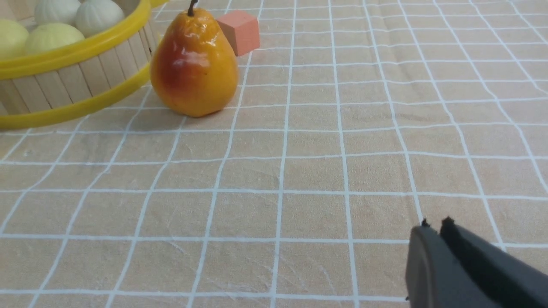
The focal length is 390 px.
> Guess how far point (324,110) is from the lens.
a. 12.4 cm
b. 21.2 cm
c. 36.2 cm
c
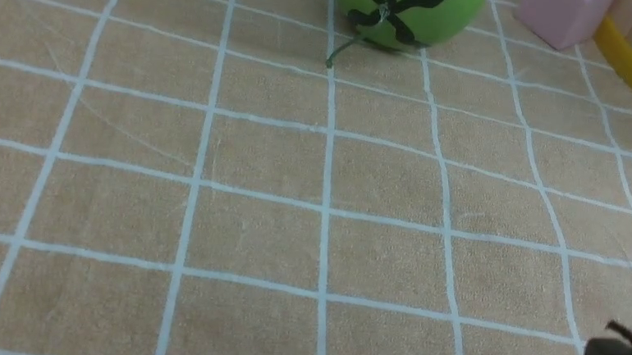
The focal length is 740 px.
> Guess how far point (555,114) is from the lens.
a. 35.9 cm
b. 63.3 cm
a
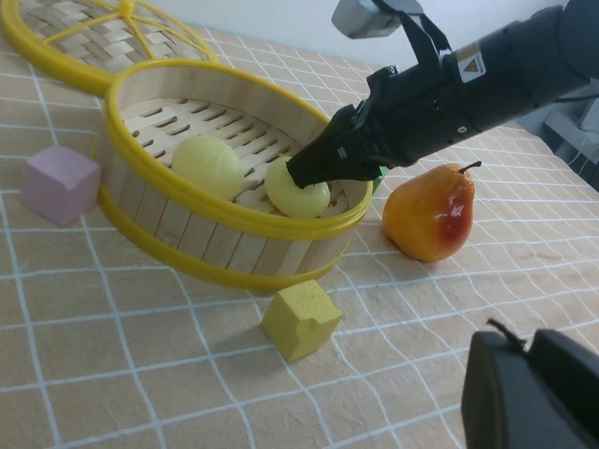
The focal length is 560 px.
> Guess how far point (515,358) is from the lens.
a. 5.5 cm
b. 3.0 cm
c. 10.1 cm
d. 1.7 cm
c
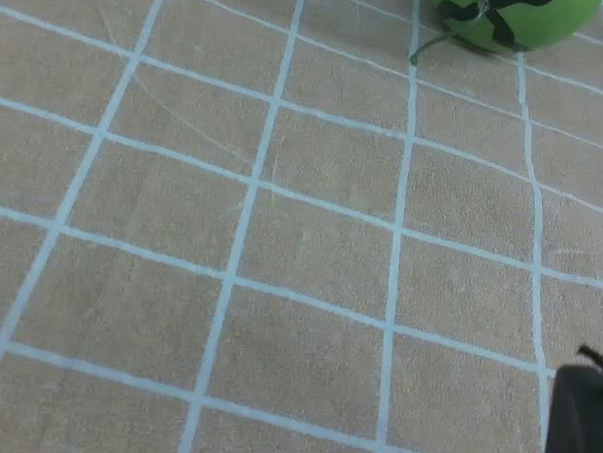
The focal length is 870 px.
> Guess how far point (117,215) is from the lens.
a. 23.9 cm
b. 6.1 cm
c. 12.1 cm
a
